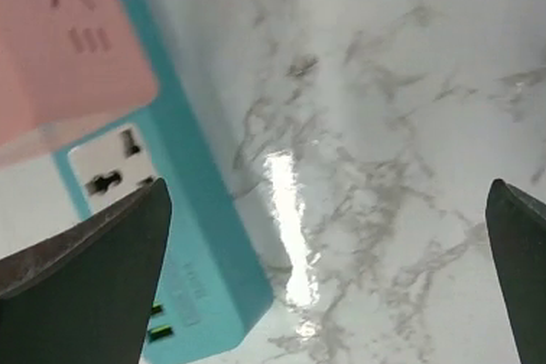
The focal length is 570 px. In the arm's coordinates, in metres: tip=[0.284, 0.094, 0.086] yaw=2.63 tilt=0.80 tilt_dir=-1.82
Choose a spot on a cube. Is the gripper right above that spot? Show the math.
Cube: pixel (6, 67)
Spot straight below the gripper: (377, 152)
Gap right in the image ≈ -0.083 m
Gap up in the image ≈ 0.035 m
Image right, in the arm's axes = (cos(yaw), sin(yaw)) = (cos(2.63), sin(2.63)) = (-0.872, 0.490)
Image up, in the arm's axes = (-sin(yaw), cos(yaw)) = (-0.490, -0.872)
Move = gap right × image right + gap up × image up = -0.083 × (-0.872, 0.490) + 0.035 × (-0.490, -0.872) = (0.055, -0.071) m
Goal = tip + move = (0.284, 0.094) + (0.055, -0.071) = (0.339, 0.023) m
Distance to move = √(0.055² + (-0.071)²) = 0.090 m
Lined up (within 0.02 m)? 0.090 ≥ 0.02, so no
